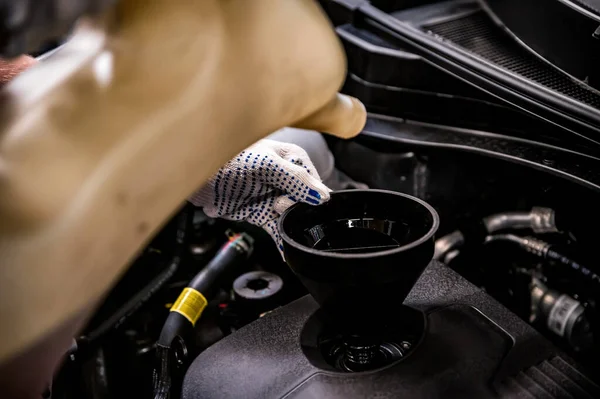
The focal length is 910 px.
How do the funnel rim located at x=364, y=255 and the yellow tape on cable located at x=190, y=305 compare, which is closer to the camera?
the funnel rim

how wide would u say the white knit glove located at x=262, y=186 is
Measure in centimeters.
10.4cm

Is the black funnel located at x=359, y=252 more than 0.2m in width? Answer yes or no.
no

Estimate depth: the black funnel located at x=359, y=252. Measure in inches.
30.4in

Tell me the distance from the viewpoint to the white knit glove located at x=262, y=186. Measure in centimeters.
84.2cm

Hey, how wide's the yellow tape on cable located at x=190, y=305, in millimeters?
30mm

